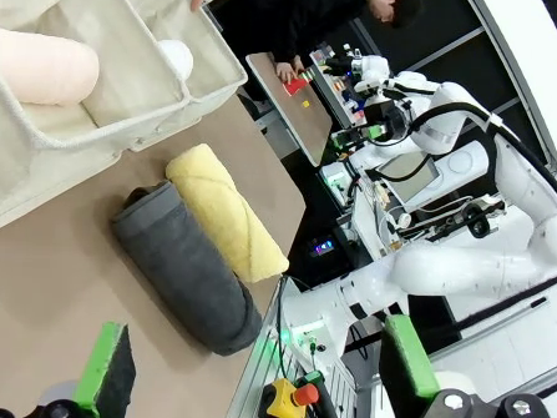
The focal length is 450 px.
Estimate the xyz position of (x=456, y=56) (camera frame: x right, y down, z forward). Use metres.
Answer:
(1.827, -1.532, 4.191)

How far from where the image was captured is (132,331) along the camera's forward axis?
0.434 meters

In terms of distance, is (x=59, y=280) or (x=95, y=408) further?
(x=59, y=280)

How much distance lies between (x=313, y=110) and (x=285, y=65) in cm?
39.0

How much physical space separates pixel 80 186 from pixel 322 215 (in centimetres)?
169.6

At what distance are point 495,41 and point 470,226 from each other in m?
3.002

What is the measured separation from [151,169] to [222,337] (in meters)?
0.263

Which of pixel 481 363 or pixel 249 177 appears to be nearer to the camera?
pixel 249 177

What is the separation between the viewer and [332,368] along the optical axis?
1.095 m

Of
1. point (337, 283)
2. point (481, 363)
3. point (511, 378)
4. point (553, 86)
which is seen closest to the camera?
point (337, 283)

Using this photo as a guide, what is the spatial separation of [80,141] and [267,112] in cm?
190.2

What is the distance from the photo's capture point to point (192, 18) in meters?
0.756

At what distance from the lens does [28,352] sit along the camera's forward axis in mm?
315

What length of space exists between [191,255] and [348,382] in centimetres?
90.2

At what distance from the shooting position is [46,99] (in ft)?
1.437

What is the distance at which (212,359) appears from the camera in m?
0.526

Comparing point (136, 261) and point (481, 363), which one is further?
point (481, 363)

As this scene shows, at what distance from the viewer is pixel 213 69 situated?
0.776m

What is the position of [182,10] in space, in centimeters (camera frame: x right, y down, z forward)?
(-17.0, -35.9, 75.3)

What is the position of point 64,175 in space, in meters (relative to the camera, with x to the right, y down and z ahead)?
(-0.202, -0.032, 0.393)

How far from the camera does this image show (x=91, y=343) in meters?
0.379

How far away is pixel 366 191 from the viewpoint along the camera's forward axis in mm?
2502

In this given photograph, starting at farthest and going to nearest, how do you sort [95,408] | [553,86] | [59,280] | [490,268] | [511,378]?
1. [553,86]
2. [511,378]
3. [490,268]
4. [59,280]
5. [95,408]
